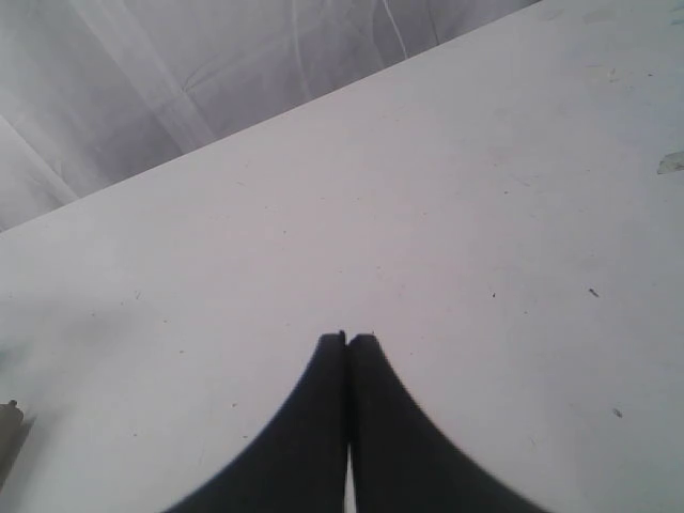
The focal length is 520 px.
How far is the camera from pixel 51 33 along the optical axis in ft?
2.25

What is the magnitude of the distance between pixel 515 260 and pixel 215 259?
266 millimetres

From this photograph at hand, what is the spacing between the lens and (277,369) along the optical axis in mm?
334

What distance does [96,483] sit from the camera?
317mm

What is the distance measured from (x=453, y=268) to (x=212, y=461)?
0.609ft

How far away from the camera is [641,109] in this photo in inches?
15.90

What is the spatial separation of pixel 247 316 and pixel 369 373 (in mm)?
305

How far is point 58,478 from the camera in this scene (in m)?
0.33

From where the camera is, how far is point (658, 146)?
362 mm

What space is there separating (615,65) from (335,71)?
0.39 metres

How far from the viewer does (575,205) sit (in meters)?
0.35

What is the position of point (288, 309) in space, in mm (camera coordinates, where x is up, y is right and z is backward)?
(-55, -38, -377)

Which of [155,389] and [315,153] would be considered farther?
[315,153]

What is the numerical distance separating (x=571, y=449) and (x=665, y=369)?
0.06 meters

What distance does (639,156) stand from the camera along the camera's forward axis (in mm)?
361

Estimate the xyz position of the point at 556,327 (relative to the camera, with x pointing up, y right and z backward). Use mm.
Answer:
(-50, 114, -279)

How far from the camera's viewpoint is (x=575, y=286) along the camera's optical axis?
0.29 m

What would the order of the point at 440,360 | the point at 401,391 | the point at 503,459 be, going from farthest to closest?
the point at 440,360
the point at 503,459
the point at 401,391

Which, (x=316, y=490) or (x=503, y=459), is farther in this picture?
(x=503, y=459)

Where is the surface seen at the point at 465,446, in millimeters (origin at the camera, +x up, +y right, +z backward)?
(-100, 58, -247)

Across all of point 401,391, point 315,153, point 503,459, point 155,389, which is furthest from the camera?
point 315,153

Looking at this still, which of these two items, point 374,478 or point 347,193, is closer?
point 374,478

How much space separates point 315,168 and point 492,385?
329 mm
